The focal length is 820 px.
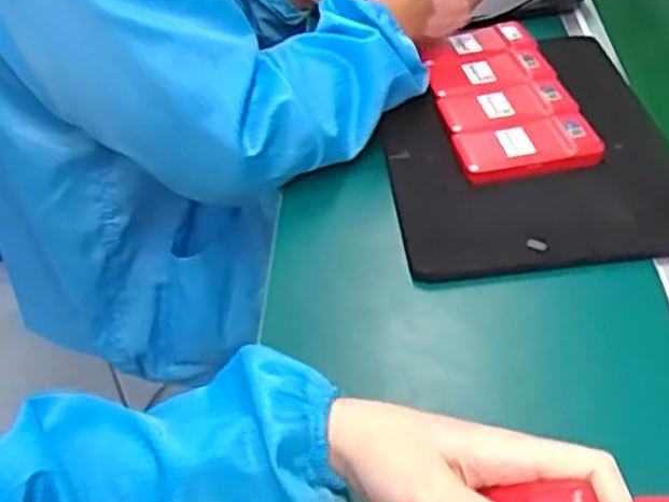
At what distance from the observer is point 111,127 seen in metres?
0.736

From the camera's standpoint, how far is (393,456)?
1.334 feet

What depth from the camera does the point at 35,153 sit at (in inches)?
31.96

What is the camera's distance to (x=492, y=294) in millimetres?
623

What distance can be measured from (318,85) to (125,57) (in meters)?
0.169

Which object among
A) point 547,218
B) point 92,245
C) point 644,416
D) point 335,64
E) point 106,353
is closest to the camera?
point 644,416

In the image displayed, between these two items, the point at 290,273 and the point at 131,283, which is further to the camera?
the point at 131,283

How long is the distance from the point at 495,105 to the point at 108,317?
47.6 cm

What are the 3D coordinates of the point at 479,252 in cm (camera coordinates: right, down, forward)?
(11.4, 0.1, 64.1)

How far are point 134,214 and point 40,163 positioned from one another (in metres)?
0.108

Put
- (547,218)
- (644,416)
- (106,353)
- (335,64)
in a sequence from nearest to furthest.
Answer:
(644,416) < (547,218) < (335,64) < (106,353)

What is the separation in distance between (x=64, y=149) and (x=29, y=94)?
67 millimetres

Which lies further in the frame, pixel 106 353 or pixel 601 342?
pixel 106 353

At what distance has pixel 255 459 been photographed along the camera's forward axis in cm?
43.5

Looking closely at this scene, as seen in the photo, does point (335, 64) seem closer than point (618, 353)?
No

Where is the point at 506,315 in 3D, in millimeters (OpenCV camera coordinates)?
(129, 48, 616)

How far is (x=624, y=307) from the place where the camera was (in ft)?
2.034

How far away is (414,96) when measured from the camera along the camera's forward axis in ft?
2.627

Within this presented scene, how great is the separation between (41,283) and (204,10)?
436mm

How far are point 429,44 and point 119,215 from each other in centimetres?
37.1

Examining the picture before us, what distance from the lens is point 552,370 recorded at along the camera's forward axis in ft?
1.978

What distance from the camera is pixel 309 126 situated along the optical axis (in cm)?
70.1

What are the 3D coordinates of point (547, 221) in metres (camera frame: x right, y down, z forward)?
(0.170, -0.024, 0.651)
